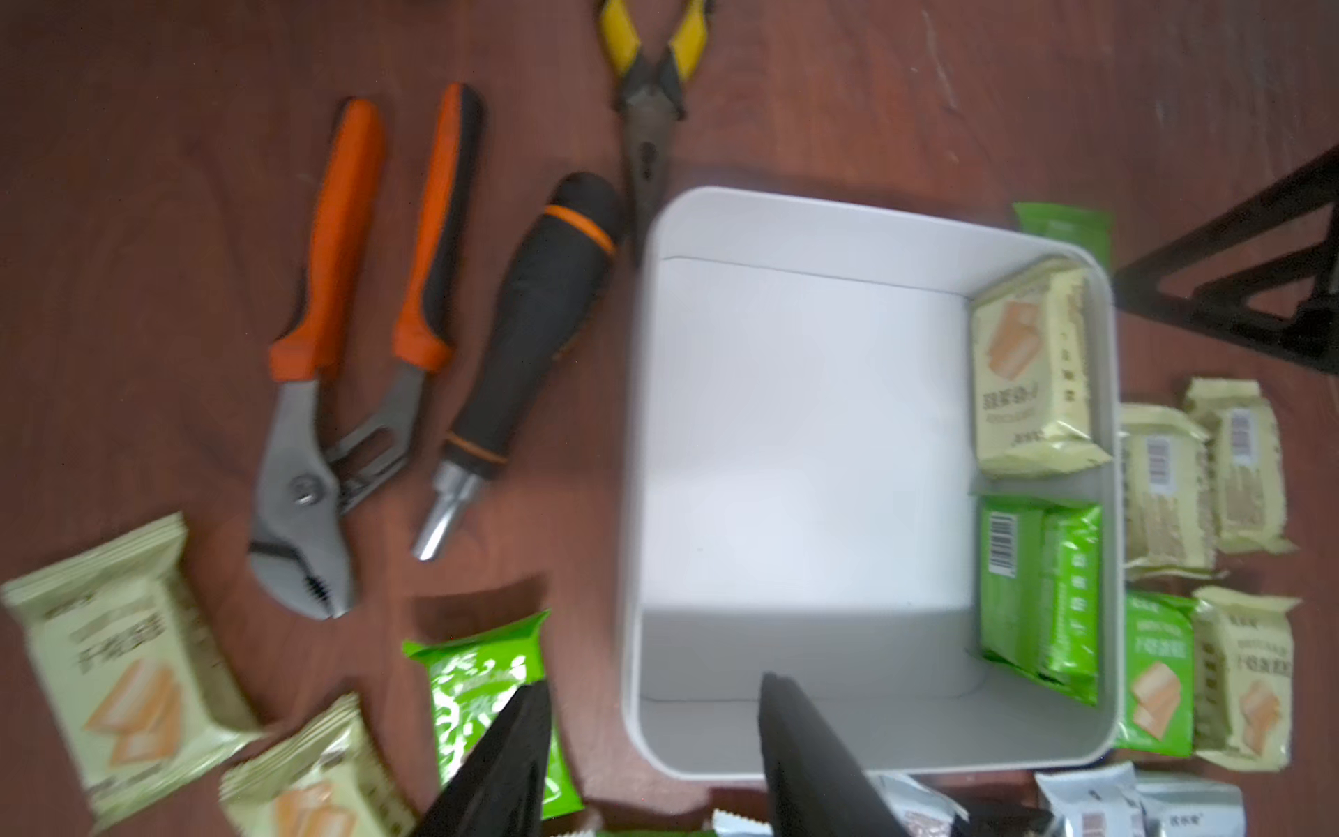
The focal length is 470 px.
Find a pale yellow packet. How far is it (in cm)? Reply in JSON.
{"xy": [1029, 335], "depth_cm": 20.4}
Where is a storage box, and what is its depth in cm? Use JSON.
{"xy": [806, 483], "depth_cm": 21.9}
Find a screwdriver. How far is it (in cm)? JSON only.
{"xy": [565, 254], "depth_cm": 18.0}
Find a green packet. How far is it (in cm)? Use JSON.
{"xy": [1039, 536], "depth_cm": 19.6}
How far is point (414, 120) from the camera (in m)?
0.207
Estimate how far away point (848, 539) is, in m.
0.219
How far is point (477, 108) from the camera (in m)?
0.191
